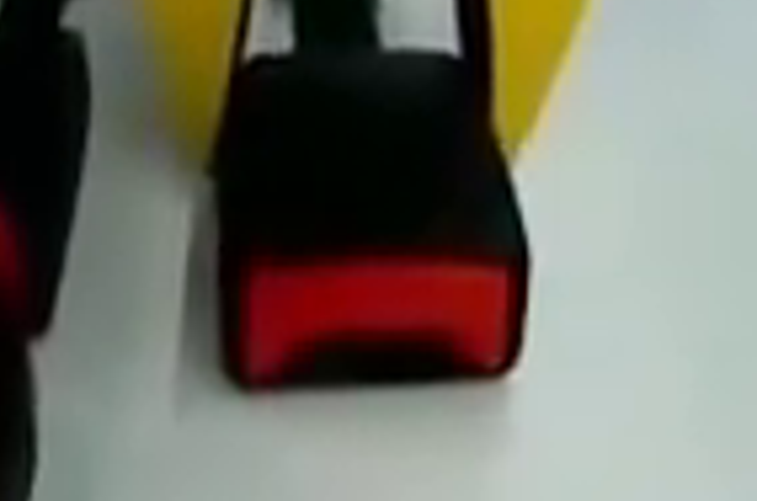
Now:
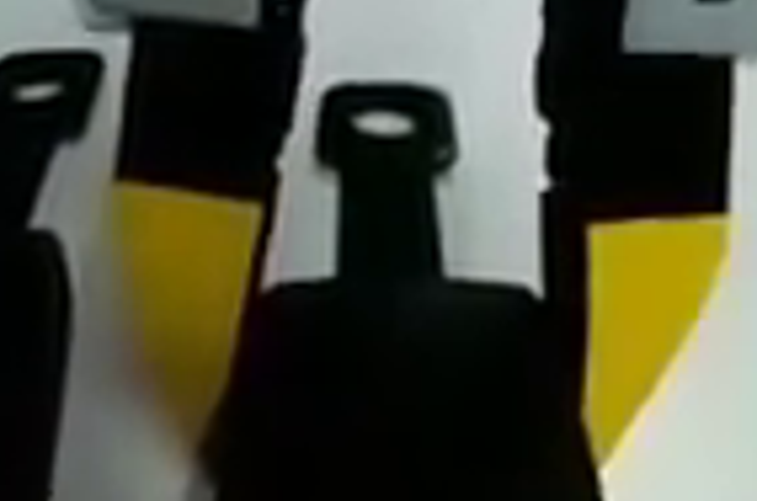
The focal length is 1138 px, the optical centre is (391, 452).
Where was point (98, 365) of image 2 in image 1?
[113, 135]
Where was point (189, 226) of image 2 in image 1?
out of view
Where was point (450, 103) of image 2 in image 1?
out of view
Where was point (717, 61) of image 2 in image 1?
out of view
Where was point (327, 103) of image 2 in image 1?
out of view
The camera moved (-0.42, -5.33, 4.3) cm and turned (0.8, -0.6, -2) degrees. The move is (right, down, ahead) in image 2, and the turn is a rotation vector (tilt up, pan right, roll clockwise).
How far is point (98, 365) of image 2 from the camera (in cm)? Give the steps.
Match in image 1: (113, 135)
Lens distortion: too large to triangulate
Estimated depth: about 19.8 cm
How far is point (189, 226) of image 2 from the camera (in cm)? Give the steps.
Match in image 1: out of view, so can't triangulate
Estimated depth: about 15.3 cm
